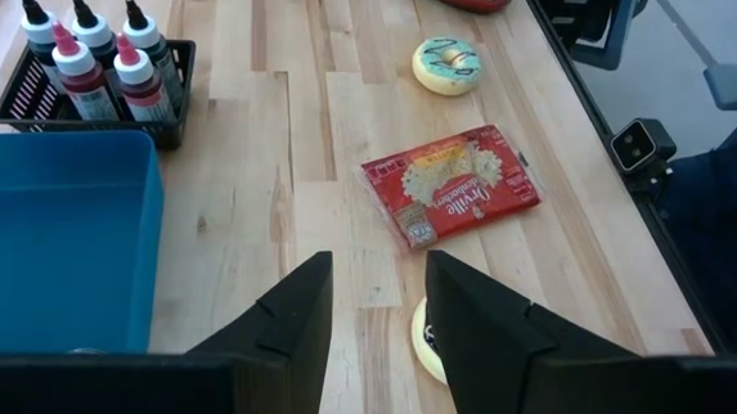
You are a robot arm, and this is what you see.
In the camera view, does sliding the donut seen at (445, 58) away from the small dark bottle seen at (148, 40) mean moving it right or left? Right
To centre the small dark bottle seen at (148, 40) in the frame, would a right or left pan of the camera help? Left
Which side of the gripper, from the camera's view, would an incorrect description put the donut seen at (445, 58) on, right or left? Left
